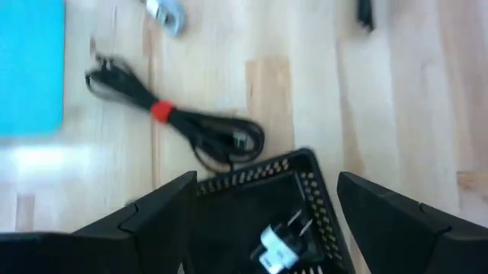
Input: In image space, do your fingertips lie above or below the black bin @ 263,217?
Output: above
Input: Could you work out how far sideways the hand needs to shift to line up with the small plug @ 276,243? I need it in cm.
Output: right 1.5 centimetres
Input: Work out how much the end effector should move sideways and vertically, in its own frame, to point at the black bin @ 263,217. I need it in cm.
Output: right 0.6 centimetres, down 9.1 centimetres
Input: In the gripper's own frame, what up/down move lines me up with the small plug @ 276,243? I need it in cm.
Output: down 9.7 centimetres
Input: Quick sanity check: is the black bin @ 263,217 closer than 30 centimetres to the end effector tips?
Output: yes
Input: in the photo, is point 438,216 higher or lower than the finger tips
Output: lower
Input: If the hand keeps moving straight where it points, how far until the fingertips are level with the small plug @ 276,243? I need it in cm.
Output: approximately 6.7 centimetres
